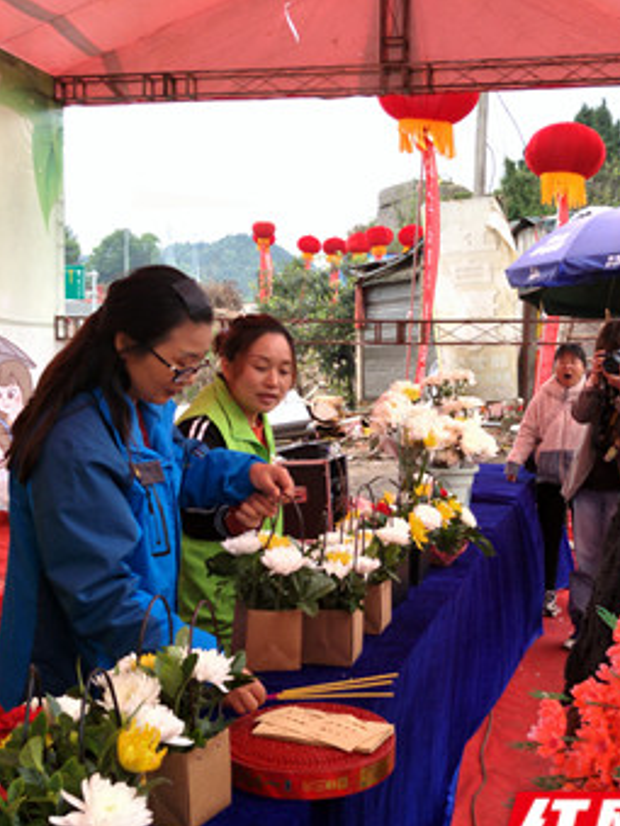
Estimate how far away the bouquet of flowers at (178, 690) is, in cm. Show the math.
Endpoints: (111, 669), (225, 725)
Real span ≈ 17.0 cm
Span in the image = √((225 - 111)² + (725 - 669)²) = 127 px
Focal length ≈ 860 px
Distance = focal length · real span / span in the image = 860 · 17.0 / 127 = 115.1 cm
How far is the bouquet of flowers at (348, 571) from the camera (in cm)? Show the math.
Endpoints: (348, 534), (348, 611)
Real span ≈ 17.0 cm
Span in the image = 611 - 534 = 77 px
Distance = focal length · real span / span in the image = 860 · 17.0 / 77 = 189.9 cm
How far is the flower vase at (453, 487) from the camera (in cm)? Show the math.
Endpoints: (431, 470), (478, 470)
Real span ≈ 19.0 cm
Span in the image = 478 - 431 = 47 px
Distance = focal length · real span / span in the image = 860 · 19.0 / 47 = 347.7 cm
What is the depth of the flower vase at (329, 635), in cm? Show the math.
Endpoints: (302, 637), (364, 637)
Real span ≈ 13.3 cm
Span in the image = 364 - 302 = 62 px
Distance = focal length · real span / span in the image = 860 · 13.3 / 62 = 184.5 cm
